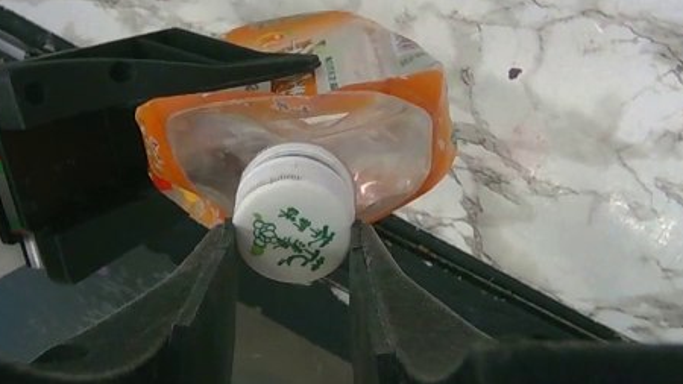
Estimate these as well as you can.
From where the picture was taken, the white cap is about 139 millimeters away.
